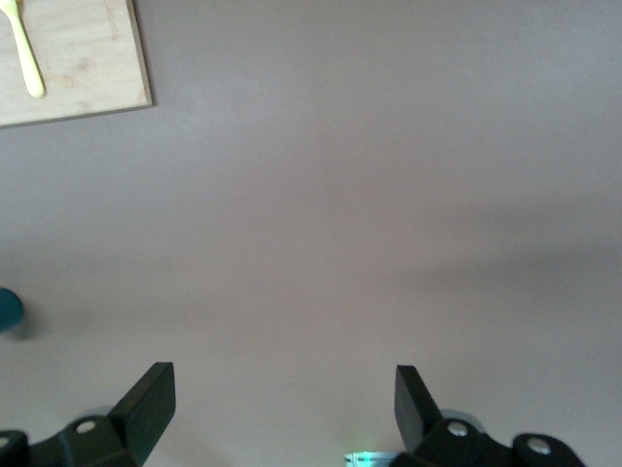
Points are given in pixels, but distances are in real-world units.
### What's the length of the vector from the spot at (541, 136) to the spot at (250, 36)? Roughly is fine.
42 centimetres

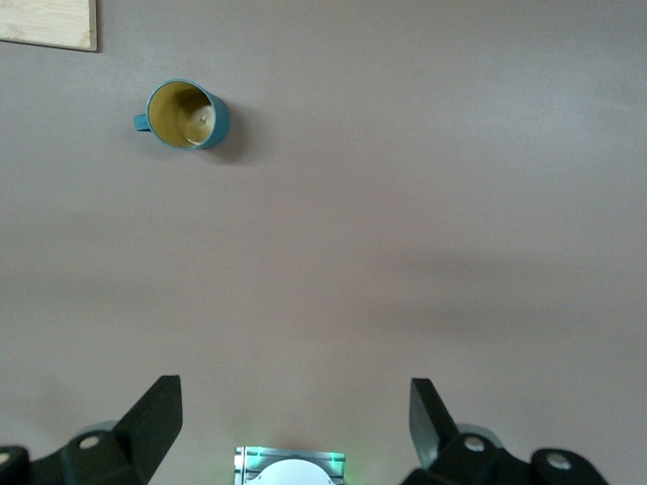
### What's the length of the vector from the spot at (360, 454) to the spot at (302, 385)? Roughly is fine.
17 centimetres

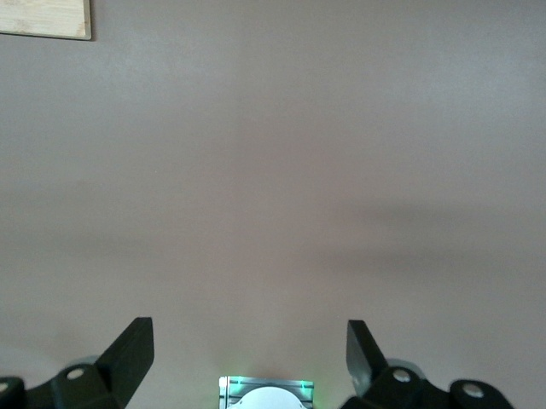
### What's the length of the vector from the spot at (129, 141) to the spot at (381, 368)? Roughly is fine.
55 centimetres

